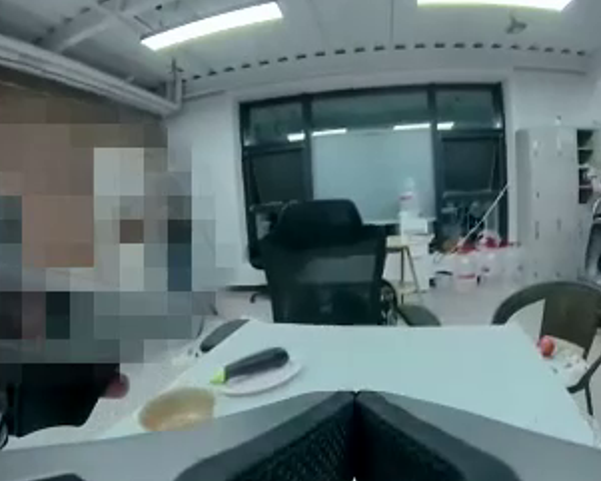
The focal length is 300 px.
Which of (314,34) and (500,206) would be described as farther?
(500,206)

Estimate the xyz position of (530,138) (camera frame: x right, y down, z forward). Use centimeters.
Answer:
(238.8, -111.2, 254.1)

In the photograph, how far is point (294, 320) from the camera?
118.7 cm

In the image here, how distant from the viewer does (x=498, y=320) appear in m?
1.161

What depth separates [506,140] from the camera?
314.7cm

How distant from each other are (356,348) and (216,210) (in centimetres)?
364.9

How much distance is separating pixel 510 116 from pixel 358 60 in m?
1.991

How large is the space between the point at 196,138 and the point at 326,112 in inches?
70.32

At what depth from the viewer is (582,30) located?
1972mm

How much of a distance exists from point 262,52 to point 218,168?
154.8 centimetres

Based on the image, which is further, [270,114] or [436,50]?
[270,114]

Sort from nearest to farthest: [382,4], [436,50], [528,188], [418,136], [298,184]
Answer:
[382,4], [528,188], [436,50], [418,136], [298,184]

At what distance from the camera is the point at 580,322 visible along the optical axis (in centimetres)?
91.1

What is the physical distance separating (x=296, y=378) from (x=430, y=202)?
3.571 meters

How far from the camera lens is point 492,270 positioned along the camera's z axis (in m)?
2.991

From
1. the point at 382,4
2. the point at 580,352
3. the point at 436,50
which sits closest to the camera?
the point at 580,352

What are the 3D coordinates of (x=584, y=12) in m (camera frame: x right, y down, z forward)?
(2.594, -2.259, 1.691)

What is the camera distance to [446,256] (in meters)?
3.161

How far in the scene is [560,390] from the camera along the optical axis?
1.125 ft

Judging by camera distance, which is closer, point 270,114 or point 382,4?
point 382,4

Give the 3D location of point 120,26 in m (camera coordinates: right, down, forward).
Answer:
(-1.678, -1.876, 2.268)

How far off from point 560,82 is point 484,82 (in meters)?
0.994

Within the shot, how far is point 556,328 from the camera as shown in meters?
1.026
